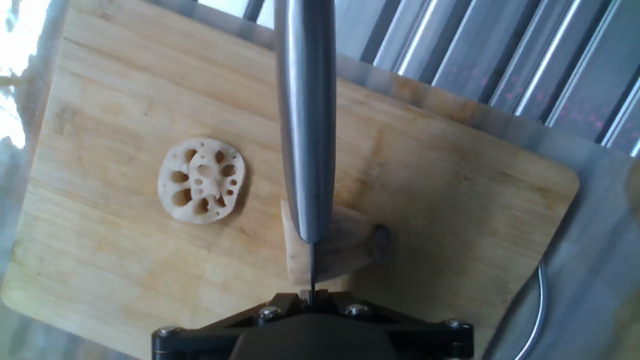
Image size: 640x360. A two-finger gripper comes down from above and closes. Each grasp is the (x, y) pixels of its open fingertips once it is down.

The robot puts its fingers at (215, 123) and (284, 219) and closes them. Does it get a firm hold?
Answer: No

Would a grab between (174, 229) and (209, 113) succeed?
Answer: Yes

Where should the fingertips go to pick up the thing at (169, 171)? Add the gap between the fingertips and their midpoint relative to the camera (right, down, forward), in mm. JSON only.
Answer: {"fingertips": [[171, 129], [238, 226]], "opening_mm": 75, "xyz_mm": [-76, 2, 292]}

